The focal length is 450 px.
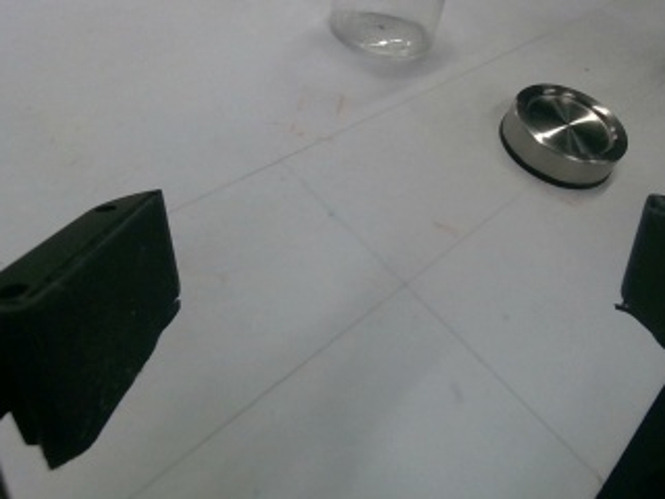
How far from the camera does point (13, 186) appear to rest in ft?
0.681

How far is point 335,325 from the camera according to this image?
18.6 cm

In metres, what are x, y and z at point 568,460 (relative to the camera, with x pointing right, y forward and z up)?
(0.090, 0.163, -0.080)

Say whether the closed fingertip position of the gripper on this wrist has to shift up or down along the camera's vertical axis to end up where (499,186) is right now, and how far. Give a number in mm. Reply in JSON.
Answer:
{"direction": "up", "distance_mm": 31}

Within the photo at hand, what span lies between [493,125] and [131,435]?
24.9 centimetres

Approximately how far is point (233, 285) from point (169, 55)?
0.163m

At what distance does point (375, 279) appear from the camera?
0.659ft

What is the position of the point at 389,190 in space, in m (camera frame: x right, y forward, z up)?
(0.030, 0.233, 0.031)

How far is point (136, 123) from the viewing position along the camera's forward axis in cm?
23.8

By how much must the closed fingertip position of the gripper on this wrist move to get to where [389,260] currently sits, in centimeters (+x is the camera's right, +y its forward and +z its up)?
(1.2, 10.1, -1.0)

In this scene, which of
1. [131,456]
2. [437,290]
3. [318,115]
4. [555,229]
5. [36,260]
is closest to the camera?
[36,260]

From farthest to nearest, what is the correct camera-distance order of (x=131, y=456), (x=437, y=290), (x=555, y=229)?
(x=555, y=229) → (x=437, y=290) → (x=131, y=456)

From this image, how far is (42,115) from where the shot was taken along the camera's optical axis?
0.764 ft

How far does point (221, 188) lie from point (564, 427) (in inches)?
7.18

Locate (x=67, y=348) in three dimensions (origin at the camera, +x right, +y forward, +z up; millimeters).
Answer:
(-36, 64, -13)

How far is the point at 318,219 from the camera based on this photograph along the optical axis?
217 mm

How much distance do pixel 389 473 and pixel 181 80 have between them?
0.229 m

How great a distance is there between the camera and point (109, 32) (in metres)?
0.277

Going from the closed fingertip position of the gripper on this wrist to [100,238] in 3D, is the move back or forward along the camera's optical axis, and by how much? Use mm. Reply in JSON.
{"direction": "back", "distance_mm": 35}

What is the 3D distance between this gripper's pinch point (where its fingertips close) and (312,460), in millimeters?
94

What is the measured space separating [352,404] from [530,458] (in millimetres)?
70

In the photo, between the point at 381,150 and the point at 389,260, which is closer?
the point at 389,260

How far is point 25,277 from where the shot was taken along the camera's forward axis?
63 mm

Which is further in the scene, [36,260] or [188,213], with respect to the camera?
[188,213]

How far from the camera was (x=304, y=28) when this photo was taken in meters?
0.310

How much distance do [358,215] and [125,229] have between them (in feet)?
0.500

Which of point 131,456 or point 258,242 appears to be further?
point 258,242
